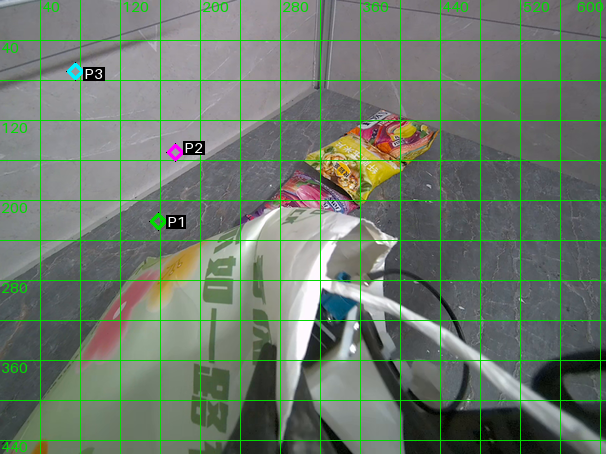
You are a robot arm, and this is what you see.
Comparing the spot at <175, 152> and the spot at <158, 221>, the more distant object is the spot at <175, 152>.
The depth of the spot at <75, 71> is 31.6 centimeters.
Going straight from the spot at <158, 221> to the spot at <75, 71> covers 22.9 centimeters.
